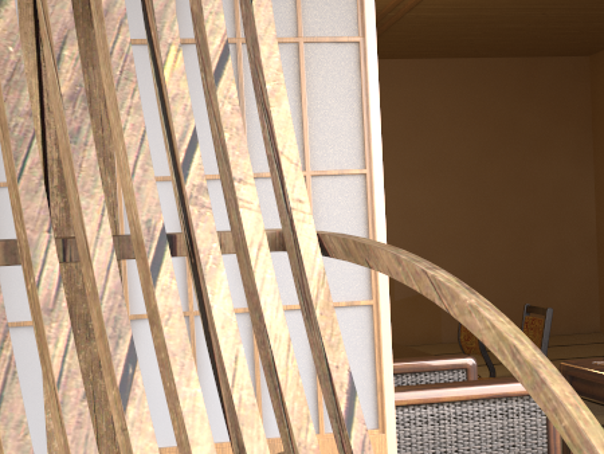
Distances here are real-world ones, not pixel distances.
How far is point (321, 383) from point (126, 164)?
0.99 ft

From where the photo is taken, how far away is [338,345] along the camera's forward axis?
126cm

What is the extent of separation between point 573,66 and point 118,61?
9891 mm

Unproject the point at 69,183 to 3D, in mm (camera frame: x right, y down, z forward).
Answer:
(-226, -41, 1185)

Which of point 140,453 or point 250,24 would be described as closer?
point 140,453

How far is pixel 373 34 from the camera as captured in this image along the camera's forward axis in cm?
261

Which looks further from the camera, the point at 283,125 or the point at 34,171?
the point at 283,125

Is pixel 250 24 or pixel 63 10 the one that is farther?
pixel 250 24

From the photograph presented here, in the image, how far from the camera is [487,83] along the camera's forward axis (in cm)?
1056

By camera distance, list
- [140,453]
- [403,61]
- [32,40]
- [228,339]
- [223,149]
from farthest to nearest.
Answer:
[403,61] → [32,40] → [223,149] → [228,339] → [140,453]

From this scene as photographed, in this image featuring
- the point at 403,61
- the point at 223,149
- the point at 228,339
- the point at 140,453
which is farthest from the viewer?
the point at 403,61

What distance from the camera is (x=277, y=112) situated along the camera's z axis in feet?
4.35

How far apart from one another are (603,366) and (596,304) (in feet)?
23.7

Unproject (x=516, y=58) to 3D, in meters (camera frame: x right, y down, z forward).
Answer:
(1.91, -1.50, 10.60)

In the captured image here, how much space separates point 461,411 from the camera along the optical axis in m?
3.13

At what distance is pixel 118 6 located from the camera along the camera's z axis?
1252 mm

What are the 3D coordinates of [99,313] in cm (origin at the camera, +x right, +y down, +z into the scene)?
(-19, 8, 114)

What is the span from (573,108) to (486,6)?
276 cm

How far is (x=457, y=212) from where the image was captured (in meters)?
10.5

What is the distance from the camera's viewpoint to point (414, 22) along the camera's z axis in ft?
28.6

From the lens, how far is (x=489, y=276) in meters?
10.5

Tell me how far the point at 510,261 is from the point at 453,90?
1.59 m

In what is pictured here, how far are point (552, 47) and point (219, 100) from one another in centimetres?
923
